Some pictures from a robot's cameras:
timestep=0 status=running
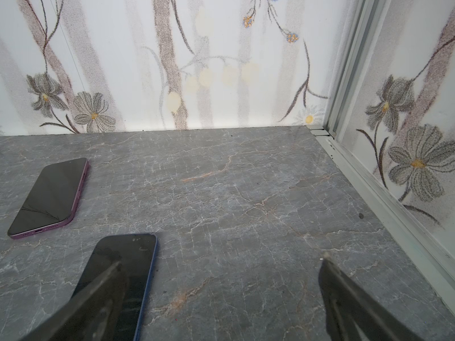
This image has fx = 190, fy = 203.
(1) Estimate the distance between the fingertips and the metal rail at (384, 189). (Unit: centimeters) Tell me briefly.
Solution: Looks like 39.7 cm.
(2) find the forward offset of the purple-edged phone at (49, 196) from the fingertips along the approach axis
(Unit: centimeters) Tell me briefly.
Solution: 17.7 cm ahead.
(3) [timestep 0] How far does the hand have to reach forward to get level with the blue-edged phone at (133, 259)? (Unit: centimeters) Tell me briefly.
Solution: Around 8.1 cm forward.
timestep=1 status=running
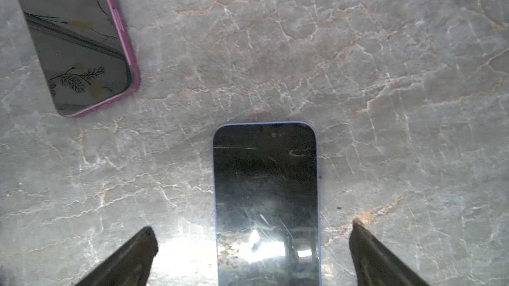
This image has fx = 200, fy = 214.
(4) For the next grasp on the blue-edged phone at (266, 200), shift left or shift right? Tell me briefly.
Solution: Right, as far as I can tell.
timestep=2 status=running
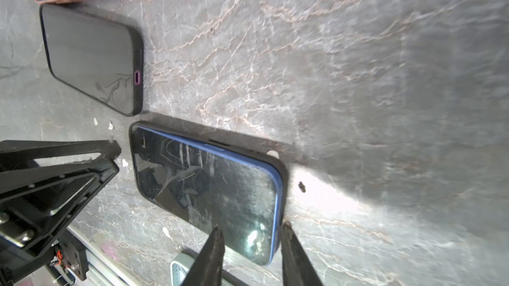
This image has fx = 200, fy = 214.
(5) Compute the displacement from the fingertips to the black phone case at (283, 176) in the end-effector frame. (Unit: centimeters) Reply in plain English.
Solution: 2.2 cm right, 0.5 cm up and 3.7 cm forward, relative to the hand.
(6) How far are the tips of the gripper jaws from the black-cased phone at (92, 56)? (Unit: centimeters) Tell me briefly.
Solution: Distance is 20.8 cm.
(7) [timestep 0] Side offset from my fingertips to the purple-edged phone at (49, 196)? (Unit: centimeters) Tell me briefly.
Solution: Estimate: 25.2 cm left.
